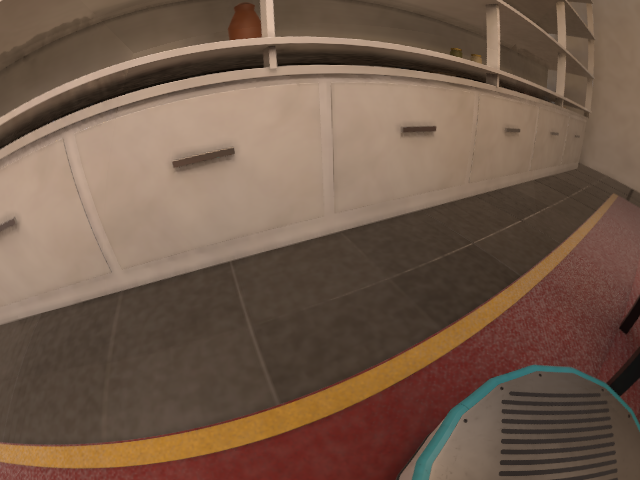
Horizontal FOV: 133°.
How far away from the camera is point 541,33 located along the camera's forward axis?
4.481 ft

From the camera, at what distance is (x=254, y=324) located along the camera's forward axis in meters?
0.963

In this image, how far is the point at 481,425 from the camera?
14.51 inches

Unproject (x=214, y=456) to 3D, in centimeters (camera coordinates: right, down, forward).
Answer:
(-27.4, 56.3, 52.5)

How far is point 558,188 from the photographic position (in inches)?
82.97

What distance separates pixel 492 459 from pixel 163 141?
1.347 meters

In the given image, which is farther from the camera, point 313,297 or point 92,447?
point 313,297

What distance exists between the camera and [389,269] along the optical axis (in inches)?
47.42

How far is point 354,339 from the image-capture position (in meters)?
0.890

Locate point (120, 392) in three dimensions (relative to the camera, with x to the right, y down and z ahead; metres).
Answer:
(-0.679, 0.519, 0.664)

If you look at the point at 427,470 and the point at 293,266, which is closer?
the point at 427,470

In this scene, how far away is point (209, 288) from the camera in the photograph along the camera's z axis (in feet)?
3.739

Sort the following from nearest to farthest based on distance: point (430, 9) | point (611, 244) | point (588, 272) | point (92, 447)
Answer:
1. point (92, 447)
2. point (588, 272)
3. point (611, 244)
4. point (430, 9)

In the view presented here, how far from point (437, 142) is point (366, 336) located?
122.2 cm

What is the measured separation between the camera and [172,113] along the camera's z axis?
88.3cm

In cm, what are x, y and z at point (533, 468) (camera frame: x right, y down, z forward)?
(38.1, 40.7, 26.0)

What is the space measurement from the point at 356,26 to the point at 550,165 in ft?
8.630

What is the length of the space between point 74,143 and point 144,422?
1052 millimetres

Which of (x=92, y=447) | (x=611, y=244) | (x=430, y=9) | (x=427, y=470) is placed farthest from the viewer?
(x=430, y=9)

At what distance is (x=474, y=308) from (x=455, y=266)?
278 mm

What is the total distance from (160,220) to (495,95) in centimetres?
223.0

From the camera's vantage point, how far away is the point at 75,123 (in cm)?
71.0

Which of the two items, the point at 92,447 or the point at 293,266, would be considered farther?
the point at 293,266
